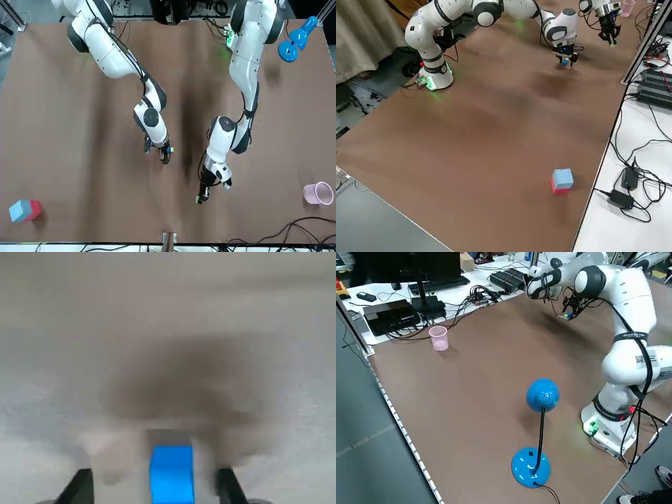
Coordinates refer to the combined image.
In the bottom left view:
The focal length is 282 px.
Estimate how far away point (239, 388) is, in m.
0.133
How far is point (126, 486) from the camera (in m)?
0.154
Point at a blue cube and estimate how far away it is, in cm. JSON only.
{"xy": [172, 481], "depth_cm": 12.0}
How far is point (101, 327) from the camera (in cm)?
13.1
